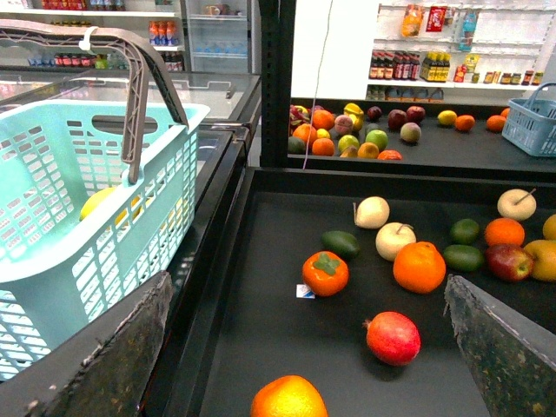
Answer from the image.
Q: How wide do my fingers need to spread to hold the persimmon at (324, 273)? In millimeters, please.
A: 87
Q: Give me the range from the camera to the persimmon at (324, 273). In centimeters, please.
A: 63.5
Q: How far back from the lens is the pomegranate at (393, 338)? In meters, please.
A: 0.510
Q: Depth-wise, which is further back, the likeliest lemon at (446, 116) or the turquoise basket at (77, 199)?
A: likeliest lemon
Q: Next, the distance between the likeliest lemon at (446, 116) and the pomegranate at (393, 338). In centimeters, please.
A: 143.5
